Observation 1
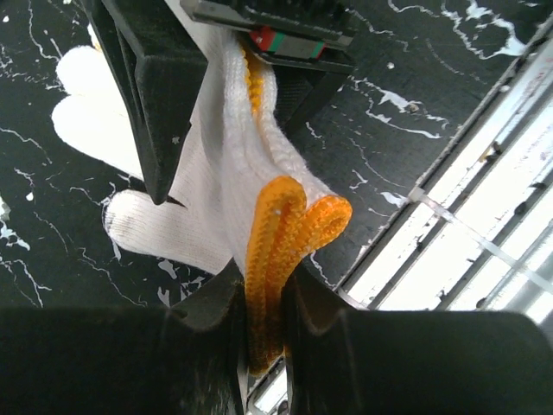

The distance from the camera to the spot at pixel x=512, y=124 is 186 mm.
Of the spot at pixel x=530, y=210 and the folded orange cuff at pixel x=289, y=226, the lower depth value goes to the folded orange cuff at pixel x=289, y=226.
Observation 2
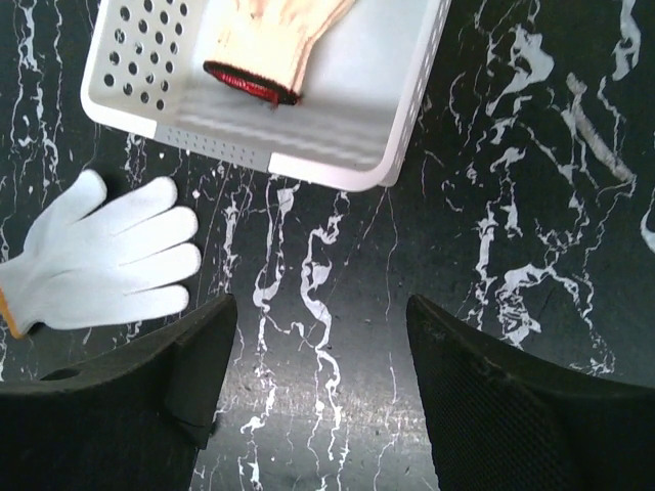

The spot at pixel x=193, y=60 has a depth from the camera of 326 mm.
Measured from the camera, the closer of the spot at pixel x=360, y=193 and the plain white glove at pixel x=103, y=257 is the spot at pixel x=360, y=193.
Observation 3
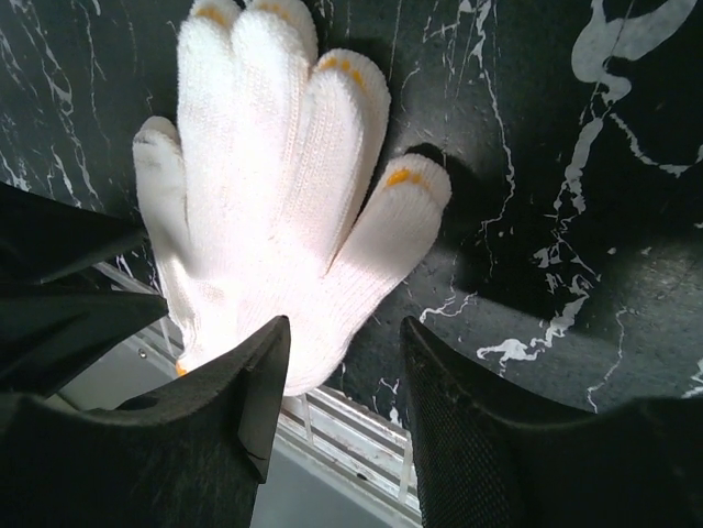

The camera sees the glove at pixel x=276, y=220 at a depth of 174 mm.
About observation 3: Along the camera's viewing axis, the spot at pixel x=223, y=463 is 75 mm out.
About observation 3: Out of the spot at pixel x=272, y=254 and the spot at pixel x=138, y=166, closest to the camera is the spot at pixel x=272, y=254.
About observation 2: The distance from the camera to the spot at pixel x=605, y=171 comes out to 242 mm.
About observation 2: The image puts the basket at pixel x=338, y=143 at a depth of 290 mm.
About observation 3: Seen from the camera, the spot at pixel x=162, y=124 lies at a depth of 202 mm.
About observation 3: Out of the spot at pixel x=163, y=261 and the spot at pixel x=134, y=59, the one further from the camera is the spot at pixel x=163, y=261.
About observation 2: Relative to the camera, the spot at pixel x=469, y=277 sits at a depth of 266 mm.
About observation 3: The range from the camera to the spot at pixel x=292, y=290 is 188 mm.
